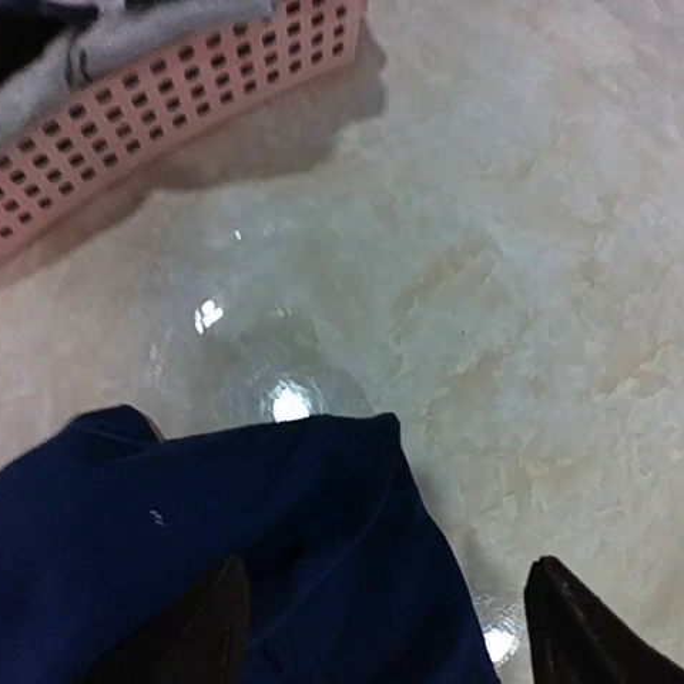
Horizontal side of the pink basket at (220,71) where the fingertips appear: right
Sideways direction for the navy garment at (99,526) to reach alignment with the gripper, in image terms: right.
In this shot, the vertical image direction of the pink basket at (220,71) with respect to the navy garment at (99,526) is up.
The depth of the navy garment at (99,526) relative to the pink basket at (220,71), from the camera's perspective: closer.
